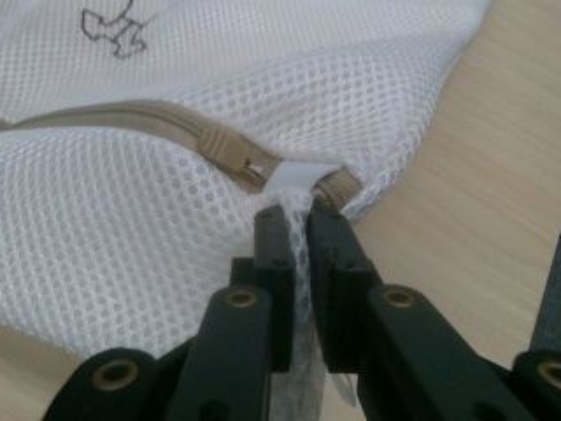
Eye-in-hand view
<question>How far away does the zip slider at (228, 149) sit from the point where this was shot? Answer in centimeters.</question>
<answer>It's 11.1 cm away.</answer>
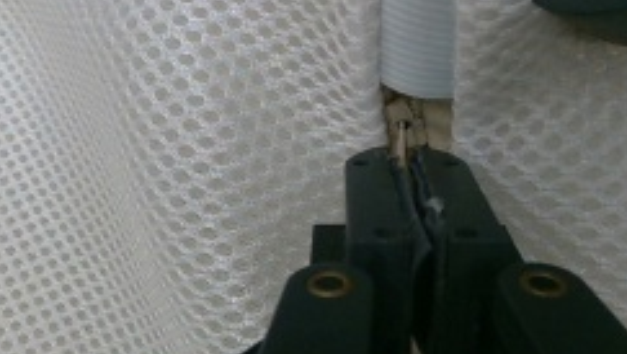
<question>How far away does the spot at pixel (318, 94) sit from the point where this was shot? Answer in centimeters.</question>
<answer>It's 11.8 cm away.</answer>
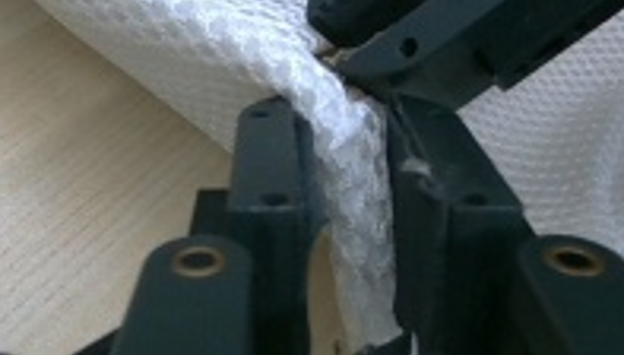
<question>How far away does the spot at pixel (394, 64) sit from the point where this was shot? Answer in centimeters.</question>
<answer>It's 9.0 cm away.</answer>
